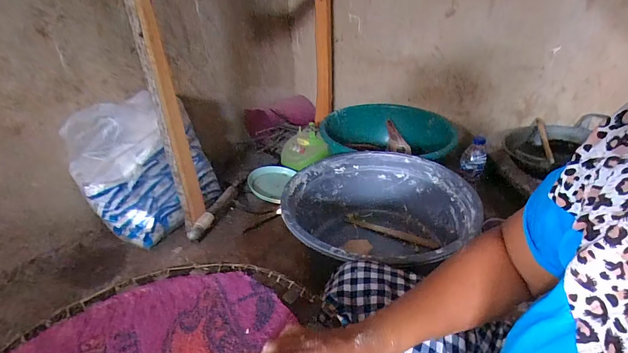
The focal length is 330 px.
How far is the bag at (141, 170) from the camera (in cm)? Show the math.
Edge pixels: (93, 104), (158, 242)
Real size: about 36.4 cm
Size in pixels = sqrt((158 - 93)^2 + (242 - 104)^2) = 153 px
Depth = focal length * real size / size in pixels = 330 * 36.4 / 153 = 78.5 cm
